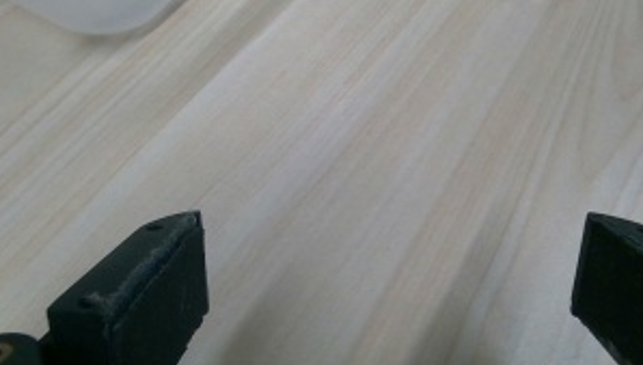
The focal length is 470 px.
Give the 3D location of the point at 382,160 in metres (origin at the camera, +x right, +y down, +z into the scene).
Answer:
(0.019, -0.007, 0.144)

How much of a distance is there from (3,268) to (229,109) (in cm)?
7.6

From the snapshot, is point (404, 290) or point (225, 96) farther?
point (225, 96)

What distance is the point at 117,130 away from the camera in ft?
0.484

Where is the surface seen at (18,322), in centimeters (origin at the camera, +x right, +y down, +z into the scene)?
(-7.5, 3.5, 11.9)

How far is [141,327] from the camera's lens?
6.9 cm

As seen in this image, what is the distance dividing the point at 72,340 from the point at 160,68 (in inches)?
4.54

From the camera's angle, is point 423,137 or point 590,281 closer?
point 590,281

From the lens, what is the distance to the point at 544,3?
183 mm

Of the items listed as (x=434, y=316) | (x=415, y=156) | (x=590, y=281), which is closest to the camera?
(x=590, y=281)

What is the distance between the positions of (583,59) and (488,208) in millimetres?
77

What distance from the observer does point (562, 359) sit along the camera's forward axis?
0.116 m

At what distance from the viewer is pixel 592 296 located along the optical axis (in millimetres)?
85

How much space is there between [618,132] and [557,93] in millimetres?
24

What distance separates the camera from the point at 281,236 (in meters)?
0.131

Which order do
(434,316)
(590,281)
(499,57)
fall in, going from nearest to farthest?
(590,281)
(434,316)
(499,57)

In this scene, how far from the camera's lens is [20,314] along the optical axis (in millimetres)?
120

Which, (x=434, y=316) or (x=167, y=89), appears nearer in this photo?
(x=434, y=316)

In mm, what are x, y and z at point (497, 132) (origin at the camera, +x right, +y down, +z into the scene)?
(58, -16, 151)

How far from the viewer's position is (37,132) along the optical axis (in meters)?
0.146

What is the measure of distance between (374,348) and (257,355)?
1.15 inches

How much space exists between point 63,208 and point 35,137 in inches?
1.07

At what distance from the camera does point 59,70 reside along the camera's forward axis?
0.519 feet
